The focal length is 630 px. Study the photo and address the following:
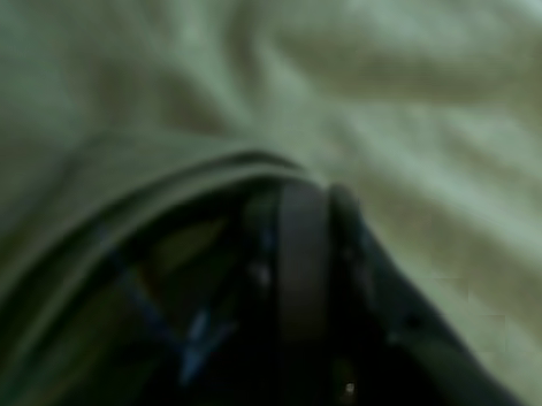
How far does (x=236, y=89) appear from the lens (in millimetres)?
123

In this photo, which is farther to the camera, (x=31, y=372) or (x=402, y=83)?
(x=402, y=83)

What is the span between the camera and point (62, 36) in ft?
0.350

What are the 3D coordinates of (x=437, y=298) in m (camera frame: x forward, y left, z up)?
(0.147, -0.040, -0.023)

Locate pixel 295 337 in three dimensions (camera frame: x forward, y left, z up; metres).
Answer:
(0.099, -0.004, -0.022)

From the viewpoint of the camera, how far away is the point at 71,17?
108 millimetres

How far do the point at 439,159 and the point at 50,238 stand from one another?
93mm

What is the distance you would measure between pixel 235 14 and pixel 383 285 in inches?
2.50

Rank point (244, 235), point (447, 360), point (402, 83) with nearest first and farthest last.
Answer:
point (447, 360), point (244, 235), point (402, 83)

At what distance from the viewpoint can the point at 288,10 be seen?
0.131 metres

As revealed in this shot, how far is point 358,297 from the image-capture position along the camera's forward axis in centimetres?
8.9

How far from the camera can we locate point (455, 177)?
0.504ft

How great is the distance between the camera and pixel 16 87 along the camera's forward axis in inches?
4.03

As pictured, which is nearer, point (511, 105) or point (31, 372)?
point (31, 372)

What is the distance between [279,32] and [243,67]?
1.2 cm

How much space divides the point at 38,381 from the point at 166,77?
56 mm

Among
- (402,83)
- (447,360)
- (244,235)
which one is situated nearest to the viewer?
(447,360)

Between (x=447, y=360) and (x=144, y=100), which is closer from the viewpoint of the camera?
(x=447, y=360)

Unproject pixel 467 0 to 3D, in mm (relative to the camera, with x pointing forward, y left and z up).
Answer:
(159, -50, 50)

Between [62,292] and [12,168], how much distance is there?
0.022m

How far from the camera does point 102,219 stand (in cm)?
10.2

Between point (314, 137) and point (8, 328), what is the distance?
0.069m

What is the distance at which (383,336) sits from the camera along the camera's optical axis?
81mm
